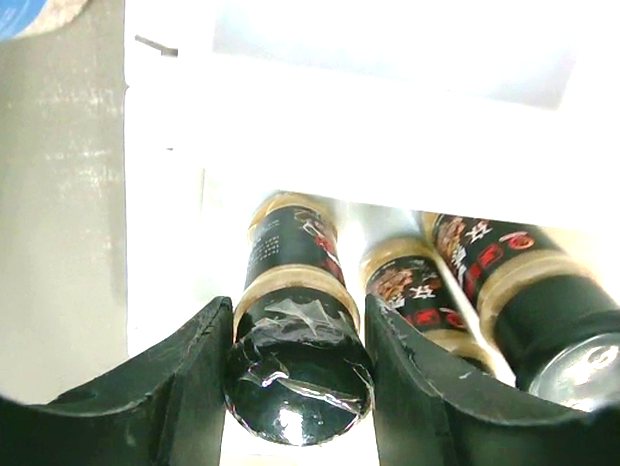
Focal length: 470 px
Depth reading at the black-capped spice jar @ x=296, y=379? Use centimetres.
11.7
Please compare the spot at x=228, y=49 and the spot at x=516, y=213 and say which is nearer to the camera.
spot at x=516, y=213
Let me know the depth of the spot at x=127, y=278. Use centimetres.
22.6
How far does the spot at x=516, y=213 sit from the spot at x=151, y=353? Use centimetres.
10.4
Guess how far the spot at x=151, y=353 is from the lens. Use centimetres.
9.6
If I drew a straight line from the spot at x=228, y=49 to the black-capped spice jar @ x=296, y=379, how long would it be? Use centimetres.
12.8
